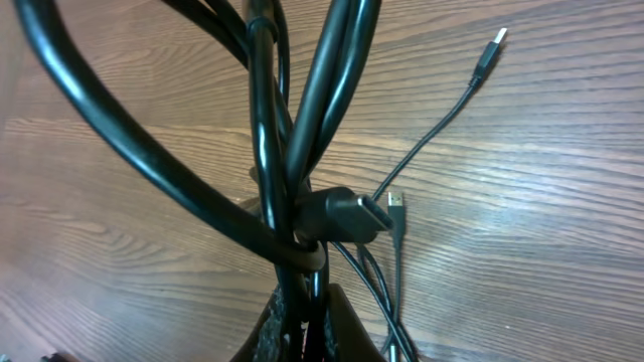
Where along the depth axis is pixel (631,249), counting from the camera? That's 21.8 centimetres.
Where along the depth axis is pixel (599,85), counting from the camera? That's 23.9 centimetres.
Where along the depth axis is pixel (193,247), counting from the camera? That's 40.2 centimetres.
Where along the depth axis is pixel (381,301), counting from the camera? That's 28.7 centimetres.
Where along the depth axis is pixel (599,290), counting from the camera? That's 22.2 centimetres.
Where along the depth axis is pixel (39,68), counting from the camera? That's 68.6 centimetres.
